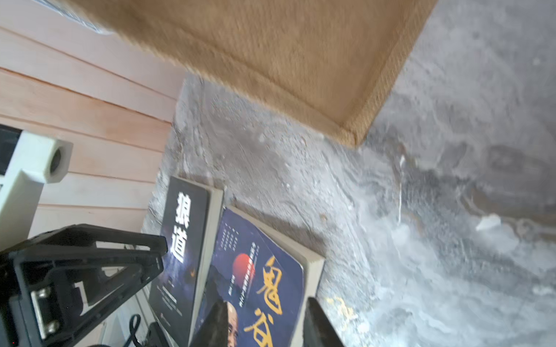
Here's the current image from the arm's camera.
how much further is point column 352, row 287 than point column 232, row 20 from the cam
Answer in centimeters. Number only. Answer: 9.2
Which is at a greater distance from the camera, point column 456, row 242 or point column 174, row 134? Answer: point column 174, row 134
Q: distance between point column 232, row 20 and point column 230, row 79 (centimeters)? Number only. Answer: 2.5
